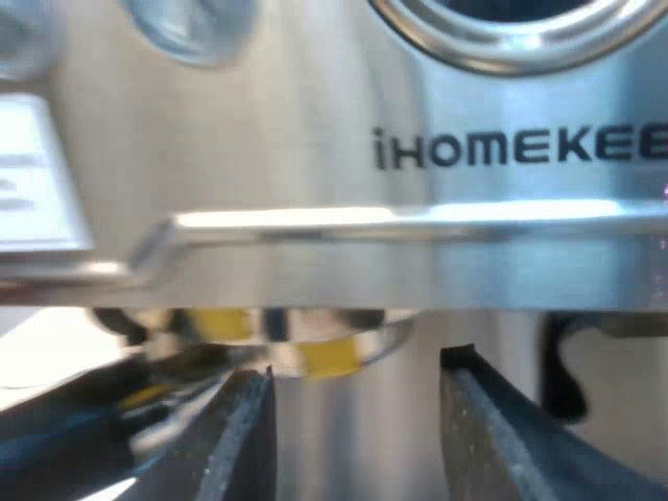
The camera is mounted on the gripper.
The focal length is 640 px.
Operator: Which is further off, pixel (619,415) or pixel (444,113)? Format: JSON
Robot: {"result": "pixel (619,415)"}
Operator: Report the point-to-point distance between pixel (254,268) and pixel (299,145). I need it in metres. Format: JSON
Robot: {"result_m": 0.023}
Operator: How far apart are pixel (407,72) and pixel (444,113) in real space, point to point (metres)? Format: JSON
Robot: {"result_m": 0.008}
